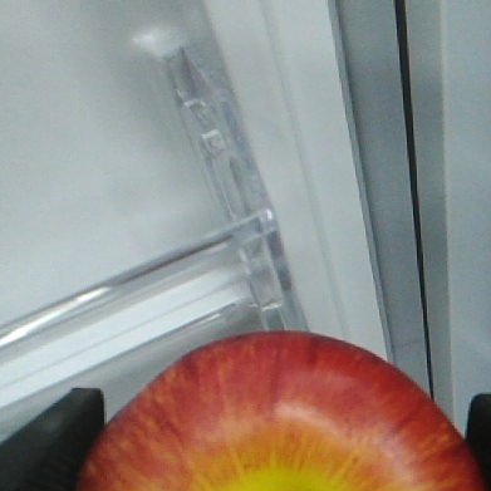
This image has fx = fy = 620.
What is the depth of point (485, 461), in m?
0.105
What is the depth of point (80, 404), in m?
0.105
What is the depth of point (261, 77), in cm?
17.0
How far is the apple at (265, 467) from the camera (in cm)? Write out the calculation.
True span ≈ 6.2 cm
Edge pixels: (83, 467), (476, 467)
Apparent span = 476 - 83 = 393 px
Distance = focal length * true span / apparent span = 620 * 6.2 / 393 = 9.8 cm
